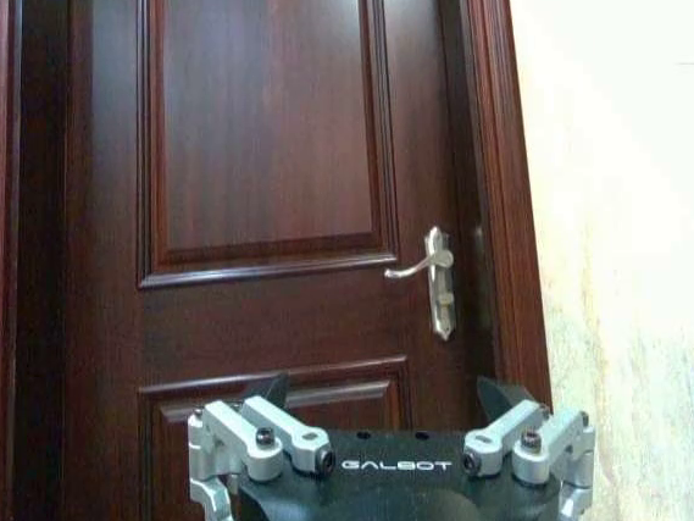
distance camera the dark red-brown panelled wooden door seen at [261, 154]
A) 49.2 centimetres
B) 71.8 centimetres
B

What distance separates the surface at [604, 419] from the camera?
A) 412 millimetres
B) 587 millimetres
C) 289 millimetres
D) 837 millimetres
B

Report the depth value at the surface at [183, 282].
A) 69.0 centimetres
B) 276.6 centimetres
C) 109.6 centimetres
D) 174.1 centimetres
A

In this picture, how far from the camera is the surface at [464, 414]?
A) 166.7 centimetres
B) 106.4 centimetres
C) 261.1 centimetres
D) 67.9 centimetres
D

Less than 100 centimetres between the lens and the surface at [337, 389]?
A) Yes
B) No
A

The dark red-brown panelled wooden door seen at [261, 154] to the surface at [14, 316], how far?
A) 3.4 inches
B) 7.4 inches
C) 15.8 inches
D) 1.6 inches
C

